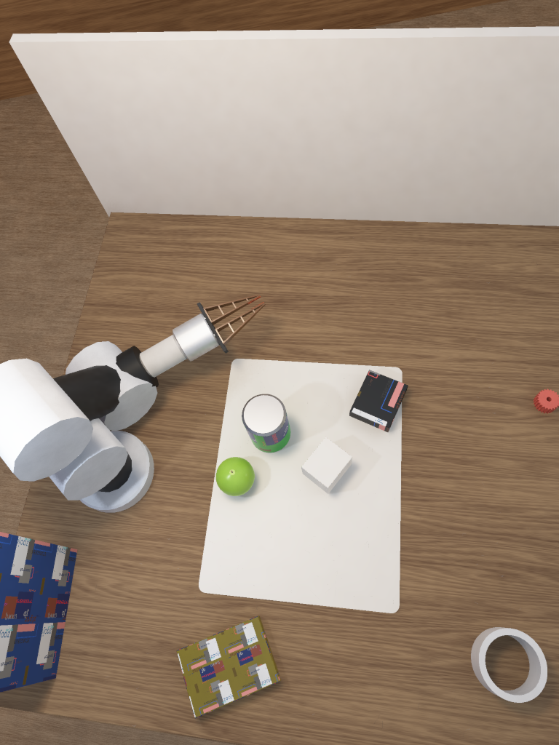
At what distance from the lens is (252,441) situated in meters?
0.962

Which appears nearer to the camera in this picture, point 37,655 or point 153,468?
point 37,655

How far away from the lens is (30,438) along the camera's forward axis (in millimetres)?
632

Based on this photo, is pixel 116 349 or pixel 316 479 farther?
pixel 116 349

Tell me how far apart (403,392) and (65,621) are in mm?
692

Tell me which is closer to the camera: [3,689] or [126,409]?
[3,689]

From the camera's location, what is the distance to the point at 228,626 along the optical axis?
2.829ft

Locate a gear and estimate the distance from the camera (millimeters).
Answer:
[546,401], 941 millimeters

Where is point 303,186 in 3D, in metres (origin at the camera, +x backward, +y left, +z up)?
(-1.088, -0.049, 0.377)

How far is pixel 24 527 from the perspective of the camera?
0.957 m

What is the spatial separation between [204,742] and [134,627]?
3.222 ft

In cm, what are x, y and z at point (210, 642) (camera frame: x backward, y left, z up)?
(-83.6, 10.7, -42.0)

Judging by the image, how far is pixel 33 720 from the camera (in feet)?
5.408

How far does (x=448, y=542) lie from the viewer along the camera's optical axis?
2.898 feet

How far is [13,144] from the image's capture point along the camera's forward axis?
267.1 cm

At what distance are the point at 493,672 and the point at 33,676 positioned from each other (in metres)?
0.683

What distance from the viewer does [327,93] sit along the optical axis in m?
0.884

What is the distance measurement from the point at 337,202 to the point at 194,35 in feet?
1.373
